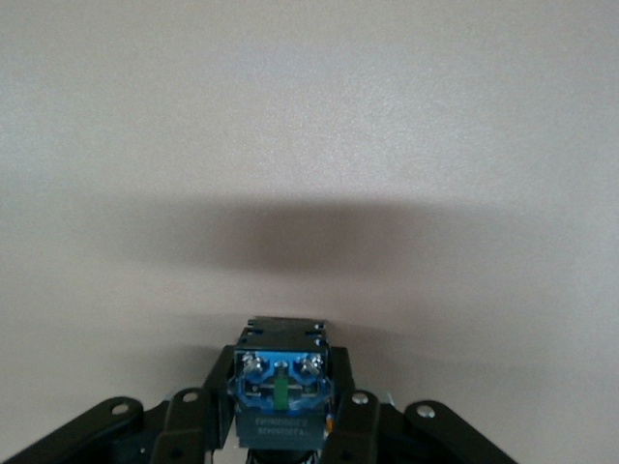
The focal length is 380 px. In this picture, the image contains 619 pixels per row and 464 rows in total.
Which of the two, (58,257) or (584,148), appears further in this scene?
(58,257)

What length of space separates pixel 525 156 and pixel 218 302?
143mm

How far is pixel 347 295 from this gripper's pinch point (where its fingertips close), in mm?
42

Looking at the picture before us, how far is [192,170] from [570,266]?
162mm

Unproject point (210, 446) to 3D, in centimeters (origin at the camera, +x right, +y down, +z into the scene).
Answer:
(-3.1, 6.5, 11.3)

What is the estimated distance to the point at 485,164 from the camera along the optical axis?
150 millimetres

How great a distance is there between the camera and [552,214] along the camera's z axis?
0.492ft

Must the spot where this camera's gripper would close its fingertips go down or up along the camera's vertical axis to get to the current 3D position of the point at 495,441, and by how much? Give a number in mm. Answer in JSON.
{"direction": "down", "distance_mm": 32}

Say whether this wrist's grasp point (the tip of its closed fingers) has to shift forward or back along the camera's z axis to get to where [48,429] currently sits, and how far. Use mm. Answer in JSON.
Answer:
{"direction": "forward", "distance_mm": 20}

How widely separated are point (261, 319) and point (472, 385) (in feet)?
0.32

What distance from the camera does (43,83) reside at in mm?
162

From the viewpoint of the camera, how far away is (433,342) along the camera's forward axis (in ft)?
0.53

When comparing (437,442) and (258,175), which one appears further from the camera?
(258,175)

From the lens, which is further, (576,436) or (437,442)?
(576,436)

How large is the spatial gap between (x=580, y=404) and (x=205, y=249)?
175 mm

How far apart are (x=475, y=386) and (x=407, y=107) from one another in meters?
0.12

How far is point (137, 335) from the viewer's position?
0.567ft

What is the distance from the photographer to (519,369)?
6.26 inches

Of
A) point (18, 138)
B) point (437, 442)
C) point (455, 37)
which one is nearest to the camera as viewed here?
point (437, 442)

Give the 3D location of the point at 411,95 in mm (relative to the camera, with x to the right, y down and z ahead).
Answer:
(40, -55, 149)

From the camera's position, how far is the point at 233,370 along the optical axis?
14.3cm

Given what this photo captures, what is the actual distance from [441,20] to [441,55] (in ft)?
0.04

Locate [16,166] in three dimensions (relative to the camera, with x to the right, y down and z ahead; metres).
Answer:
(-0.133, -0.030, 0.168)

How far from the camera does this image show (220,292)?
0.546 feet

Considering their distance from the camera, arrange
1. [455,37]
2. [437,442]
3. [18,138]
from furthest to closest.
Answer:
[18,138], [455,37], [437,442]

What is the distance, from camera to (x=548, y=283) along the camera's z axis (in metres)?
0.15

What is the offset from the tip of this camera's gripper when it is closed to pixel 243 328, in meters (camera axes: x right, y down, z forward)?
(-0.020, -0.017, 0.004)
